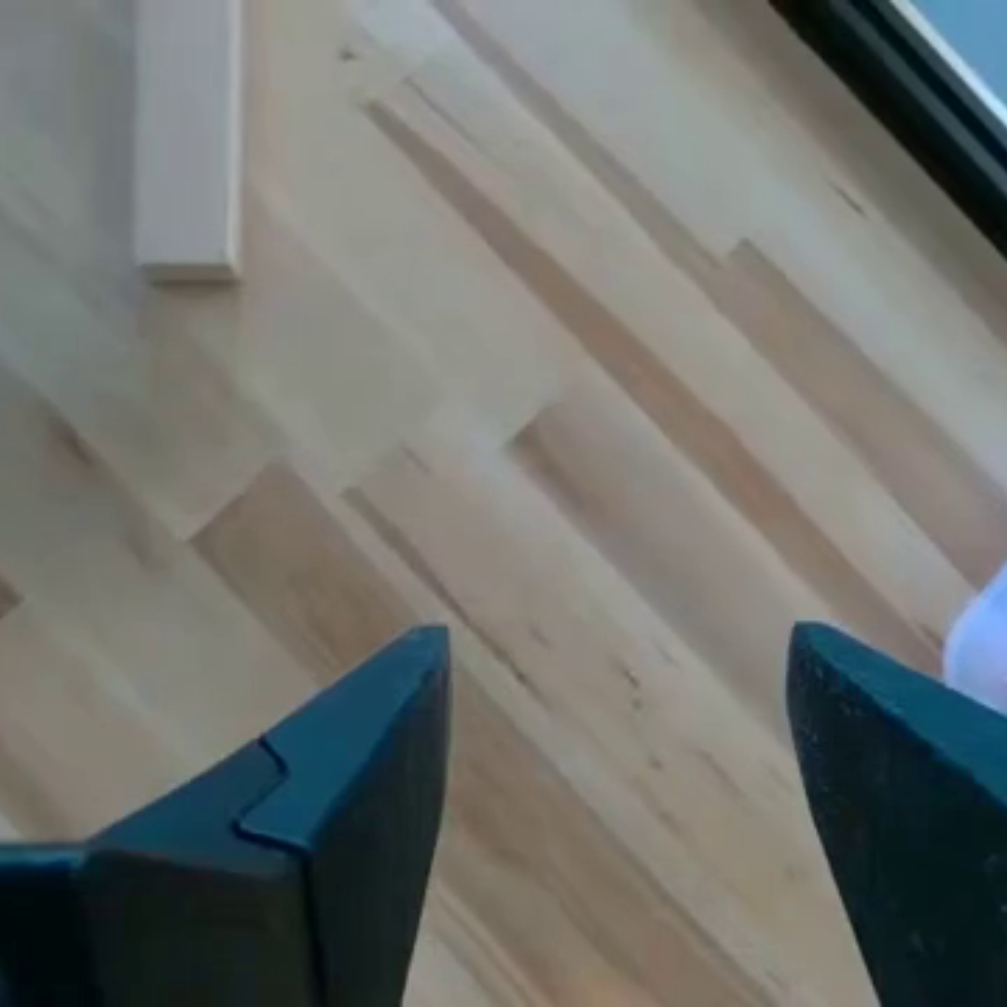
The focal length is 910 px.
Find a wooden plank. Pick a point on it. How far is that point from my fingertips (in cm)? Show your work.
Where the fingertips would meet: at (632, 661), depth ≈ 10.9 cm
Wooden plank: at (191, 141), depth ≈ 27.7 cm
Ahead = object depth - fingertip depth = 27.7 - 10.9 = 16.8 cm
Right of the fingertips ≈ -11.9 cm
Down from the fingertips ≈ -13.0 cm
Straight-line distance = √(ahead² + right² + down²) = √(16.8² + (-11.9)² + (-13.0)²) = 24.3 cm
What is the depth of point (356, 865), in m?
0.069
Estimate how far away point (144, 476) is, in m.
0.275
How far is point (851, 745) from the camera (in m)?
0.088
